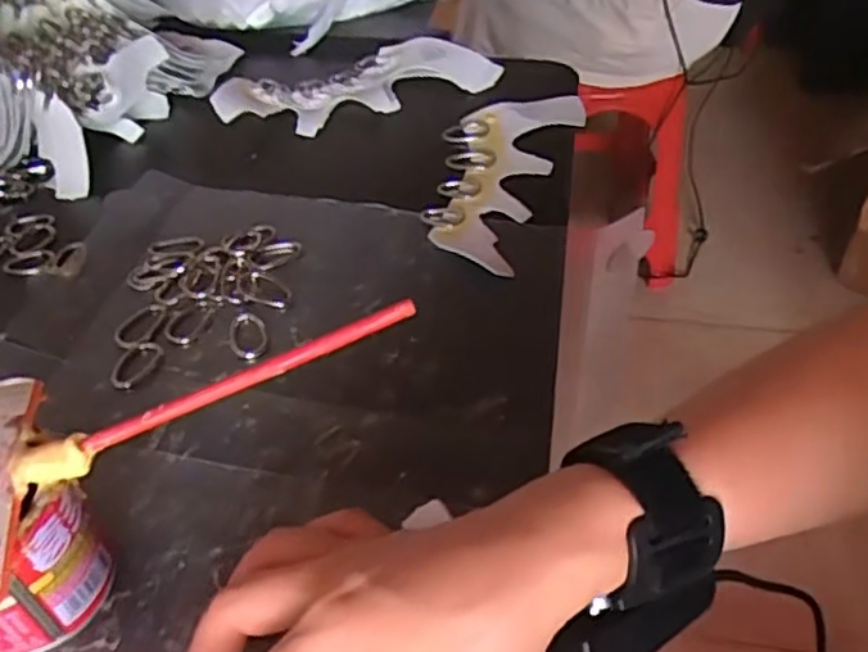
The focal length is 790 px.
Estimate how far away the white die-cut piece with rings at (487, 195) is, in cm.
53.1
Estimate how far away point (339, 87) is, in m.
0.58
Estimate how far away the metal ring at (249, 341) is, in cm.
42.7
